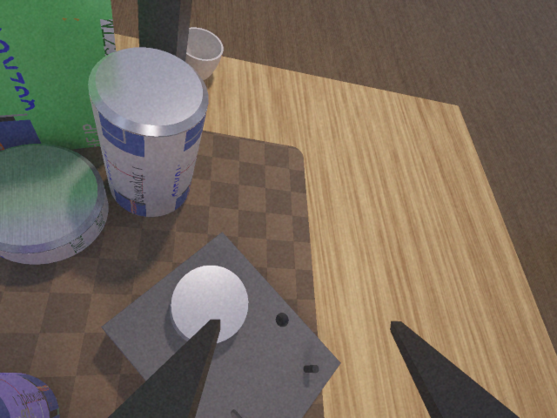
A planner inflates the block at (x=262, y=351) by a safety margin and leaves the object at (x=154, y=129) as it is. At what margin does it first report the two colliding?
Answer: 5 centimetres.
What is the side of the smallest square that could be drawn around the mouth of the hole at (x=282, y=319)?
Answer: 1 centimetre.
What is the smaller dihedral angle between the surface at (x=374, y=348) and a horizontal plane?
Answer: 0°.
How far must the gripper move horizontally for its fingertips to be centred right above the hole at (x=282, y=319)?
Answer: 3 centimetres.
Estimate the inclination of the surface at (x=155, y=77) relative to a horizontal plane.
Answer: 0°.
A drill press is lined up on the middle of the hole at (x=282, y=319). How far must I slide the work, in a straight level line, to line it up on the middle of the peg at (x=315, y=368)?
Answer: 4 centimetres.
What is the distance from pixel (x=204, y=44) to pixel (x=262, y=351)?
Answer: 31 centimetres.
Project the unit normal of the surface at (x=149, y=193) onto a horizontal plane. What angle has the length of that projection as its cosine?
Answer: 0°.
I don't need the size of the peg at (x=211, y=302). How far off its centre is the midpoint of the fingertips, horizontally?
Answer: 4 centimetres.
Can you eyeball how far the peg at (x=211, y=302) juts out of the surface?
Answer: 2 centimetres.
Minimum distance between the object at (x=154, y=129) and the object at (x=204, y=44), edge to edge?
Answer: 10 centimetres.
